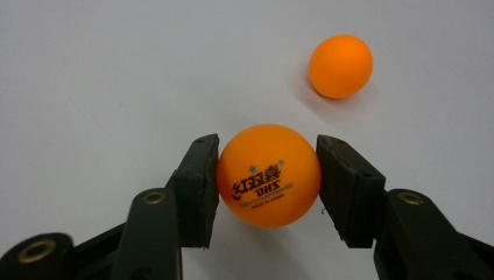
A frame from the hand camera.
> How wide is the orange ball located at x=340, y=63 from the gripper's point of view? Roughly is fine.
About 4 cm.
